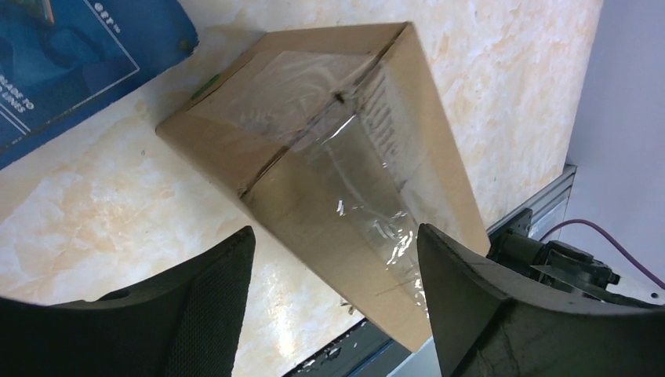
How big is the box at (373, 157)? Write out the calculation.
Actual span ≈ 19.8 cm
Opposite edges: (250, 49), (484, 255)
Apparent span = √((484 - 250)² + (255 - 49)²) = 312 px
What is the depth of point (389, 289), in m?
0.174
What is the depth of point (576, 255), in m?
0.466
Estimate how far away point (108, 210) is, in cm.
18.9
